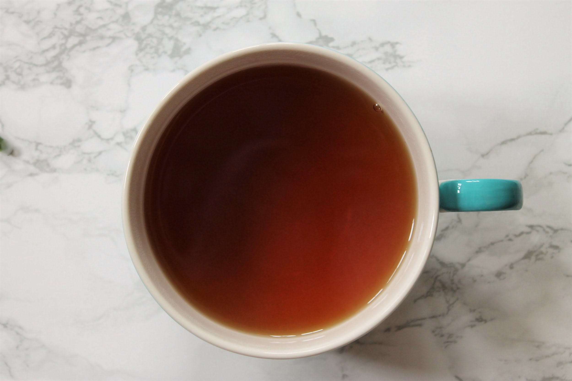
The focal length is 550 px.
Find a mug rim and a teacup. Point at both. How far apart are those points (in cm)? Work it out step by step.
Mug rim: at (412, 271), depth ≈ 16.6 cm
Teacup: at (420, 232), depth ≈ 17.2 cm
Difference in the image plane ≈ 1.2 cm
Depth difference = 17.2 - 16.6 = 0.6 cm
Distance = sqrt(difference in the image plane^2 + depth difference^2) = sqrt(1.2^2 + 0.6^2) = 1.3 cm
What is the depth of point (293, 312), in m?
0.186
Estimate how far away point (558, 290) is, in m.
0.208
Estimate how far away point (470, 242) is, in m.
0.207
